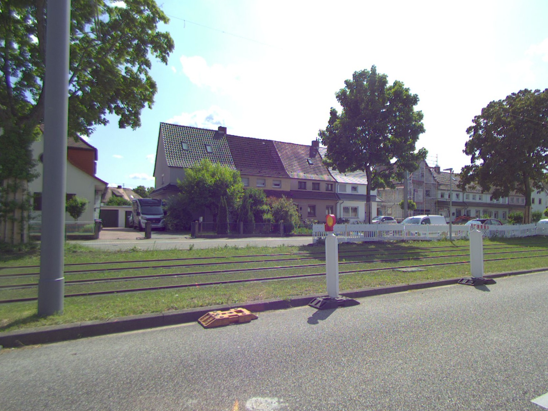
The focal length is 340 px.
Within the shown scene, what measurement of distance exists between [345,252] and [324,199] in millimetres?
27103

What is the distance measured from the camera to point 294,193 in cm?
3738

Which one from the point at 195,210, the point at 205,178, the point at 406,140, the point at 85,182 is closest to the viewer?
the point at 406,140

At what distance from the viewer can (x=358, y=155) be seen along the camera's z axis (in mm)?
19085

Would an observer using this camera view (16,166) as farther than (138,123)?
No

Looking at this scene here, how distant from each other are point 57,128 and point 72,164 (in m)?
23.2

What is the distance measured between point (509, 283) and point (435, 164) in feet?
177

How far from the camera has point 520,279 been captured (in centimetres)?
776

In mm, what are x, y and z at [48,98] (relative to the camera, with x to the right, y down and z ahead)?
(-3059, -1393, 4741)

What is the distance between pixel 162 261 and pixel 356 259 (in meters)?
6.07

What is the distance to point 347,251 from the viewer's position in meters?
13.4

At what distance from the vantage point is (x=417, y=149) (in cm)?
2064

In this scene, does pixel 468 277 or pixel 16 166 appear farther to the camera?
pixel 16 166

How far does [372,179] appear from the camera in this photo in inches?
865

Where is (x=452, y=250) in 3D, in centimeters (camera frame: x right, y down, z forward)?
(769, 187, 1428)

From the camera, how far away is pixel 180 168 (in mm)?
32347

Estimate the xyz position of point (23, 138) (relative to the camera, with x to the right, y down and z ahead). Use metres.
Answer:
(-9.05, -2.33, 12.68)

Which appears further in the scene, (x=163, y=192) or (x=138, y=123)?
(x=163, y=192)

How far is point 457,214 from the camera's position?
41.7 m

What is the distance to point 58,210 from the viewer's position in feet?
15.9

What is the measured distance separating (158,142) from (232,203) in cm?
1399

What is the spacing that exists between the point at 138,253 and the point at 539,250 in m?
16.8

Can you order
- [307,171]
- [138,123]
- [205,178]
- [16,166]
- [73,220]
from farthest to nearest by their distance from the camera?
[307,171] → [205,178] → [73,220] → [138,123] → [16,166]
